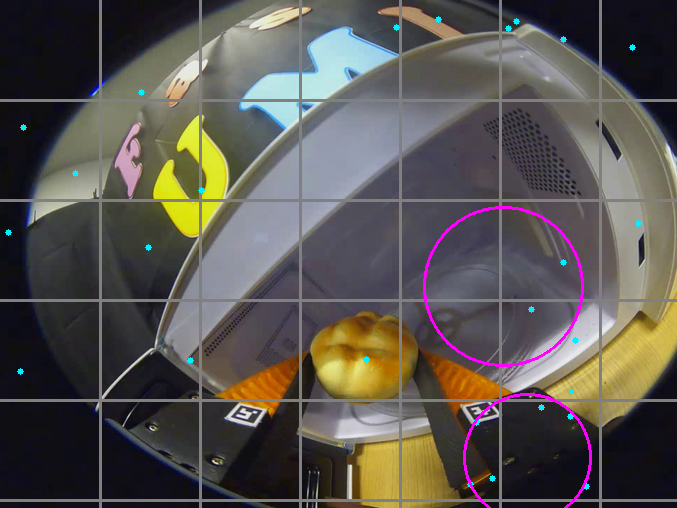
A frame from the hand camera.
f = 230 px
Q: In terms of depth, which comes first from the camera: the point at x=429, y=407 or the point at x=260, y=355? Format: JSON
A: {"value": "point at x=429, y=407"}
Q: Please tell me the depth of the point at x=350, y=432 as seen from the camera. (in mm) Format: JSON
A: {"value_mm": 153}
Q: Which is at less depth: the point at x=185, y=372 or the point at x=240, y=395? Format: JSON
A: {"value": "point at x=240, y=395"}
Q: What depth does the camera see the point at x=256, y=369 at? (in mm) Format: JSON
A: {"value_mm": 168}
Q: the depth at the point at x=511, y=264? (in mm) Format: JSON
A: {"value_mm": 209}
